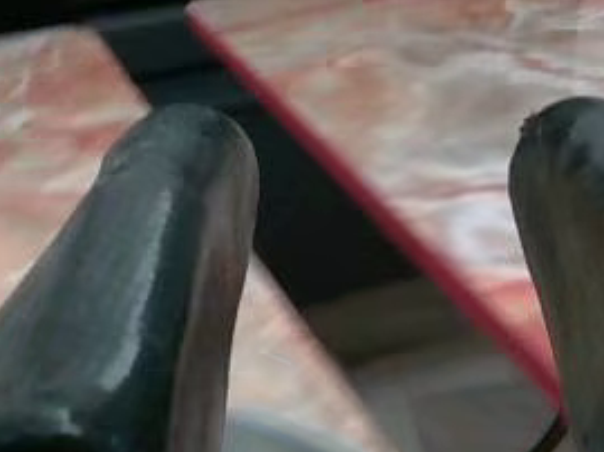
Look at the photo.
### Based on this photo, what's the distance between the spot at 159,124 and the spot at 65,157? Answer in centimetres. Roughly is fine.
53 cm

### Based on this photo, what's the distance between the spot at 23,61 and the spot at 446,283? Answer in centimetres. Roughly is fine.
54 cm

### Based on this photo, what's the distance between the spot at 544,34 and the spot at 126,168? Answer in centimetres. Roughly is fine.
70 cm

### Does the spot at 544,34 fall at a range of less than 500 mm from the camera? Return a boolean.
False

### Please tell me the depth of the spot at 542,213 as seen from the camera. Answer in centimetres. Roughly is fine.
9 cm

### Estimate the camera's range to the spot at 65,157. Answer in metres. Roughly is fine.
0.60 m

